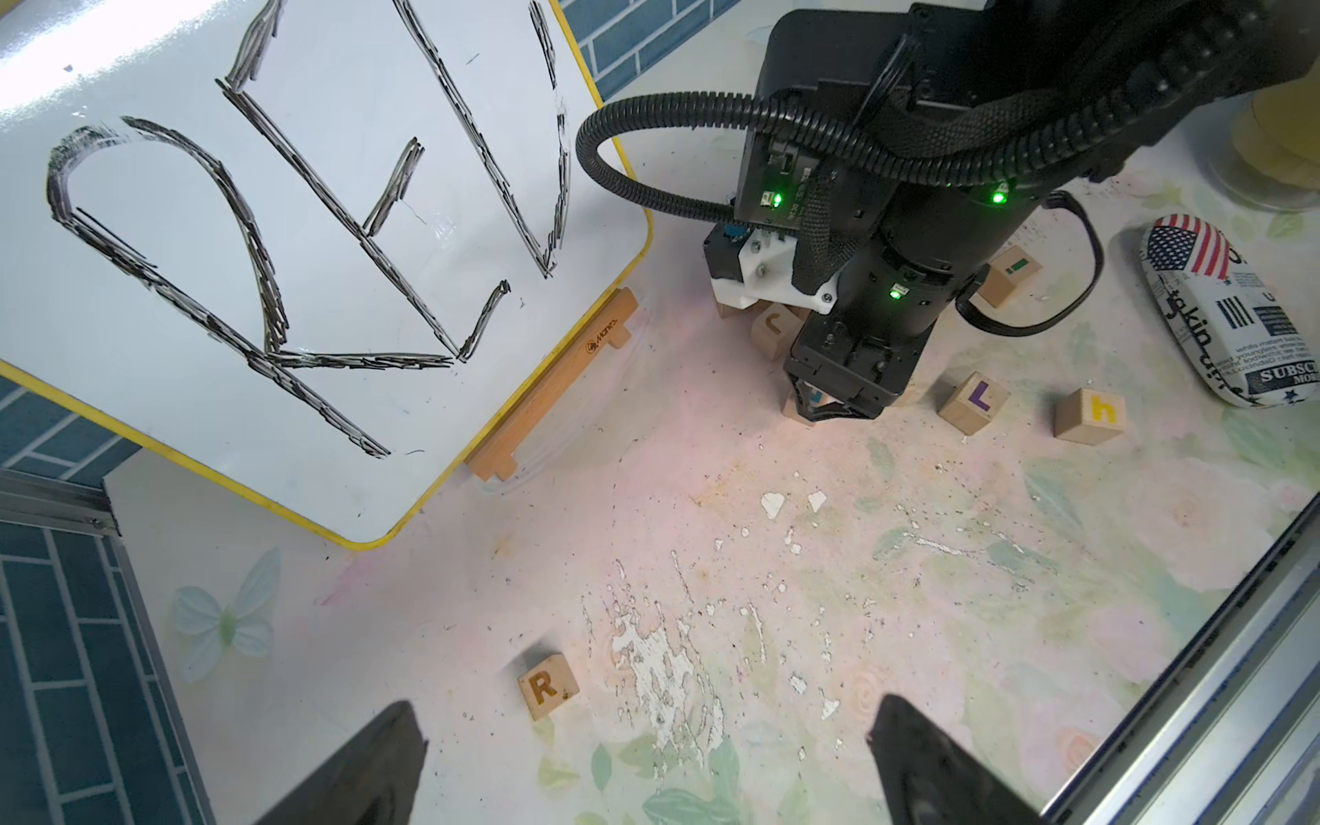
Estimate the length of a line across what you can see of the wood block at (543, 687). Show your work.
Real size ≈ 3.7 cm
Edges: (525, 700), (570, 670)
Apparent size = √((570 - 525)² + (700 - 670)²) = 54 px
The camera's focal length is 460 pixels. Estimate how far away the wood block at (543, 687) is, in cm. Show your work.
Distance = focal length × real size / apparent size = 460 × 3.7 / 54 = 31.5 cm
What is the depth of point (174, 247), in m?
0.230
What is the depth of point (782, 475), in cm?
38.4
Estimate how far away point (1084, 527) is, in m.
0.347
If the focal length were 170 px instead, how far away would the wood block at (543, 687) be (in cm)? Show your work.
Distance = focal length × real size / apparent size = 170 × 3.7 / 54 = 11.6 cm
